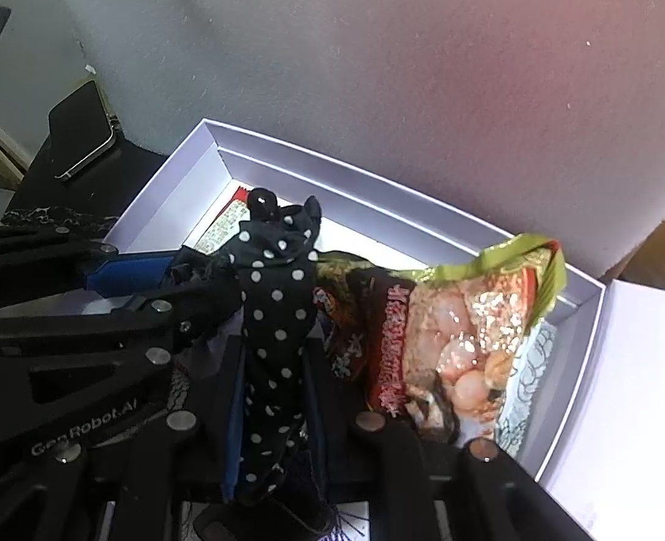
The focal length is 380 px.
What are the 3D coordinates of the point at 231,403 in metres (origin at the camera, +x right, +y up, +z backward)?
(-0.022, -0.031, -0.081)

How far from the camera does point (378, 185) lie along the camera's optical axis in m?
0.19

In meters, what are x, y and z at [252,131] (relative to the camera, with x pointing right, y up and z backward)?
(-0.047, 0.084, -0.215)

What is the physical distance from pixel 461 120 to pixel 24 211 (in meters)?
0.39

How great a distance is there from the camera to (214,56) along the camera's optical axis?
0.18 metres

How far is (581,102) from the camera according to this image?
0.345ft

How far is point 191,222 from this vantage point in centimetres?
24.8

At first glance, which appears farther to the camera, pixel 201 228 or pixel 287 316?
pixel 201 228

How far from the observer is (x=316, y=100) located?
179 millimetres

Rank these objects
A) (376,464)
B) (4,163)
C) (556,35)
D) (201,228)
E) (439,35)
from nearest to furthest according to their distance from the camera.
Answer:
(376,464)
(556,35)
(439,35)
(201,228)
(4,163)

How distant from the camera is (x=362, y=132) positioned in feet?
0.60

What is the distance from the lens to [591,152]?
0.395 ft

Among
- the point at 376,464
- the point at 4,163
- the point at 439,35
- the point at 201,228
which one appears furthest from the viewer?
the point at 4,163

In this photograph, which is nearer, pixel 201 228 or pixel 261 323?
pixel 261 323

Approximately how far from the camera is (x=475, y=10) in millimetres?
99

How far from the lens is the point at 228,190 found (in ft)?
0.86

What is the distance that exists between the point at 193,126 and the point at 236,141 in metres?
0.05

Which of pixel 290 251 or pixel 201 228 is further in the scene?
pixel 201 228

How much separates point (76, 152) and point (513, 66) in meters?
0.36

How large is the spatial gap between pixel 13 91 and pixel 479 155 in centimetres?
76.3

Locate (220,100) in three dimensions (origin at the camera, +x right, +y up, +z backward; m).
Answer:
(-0.069, 0.108, -0.215)

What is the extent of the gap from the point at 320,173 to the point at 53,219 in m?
0.25

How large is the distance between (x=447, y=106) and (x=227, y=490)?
154 millimetres
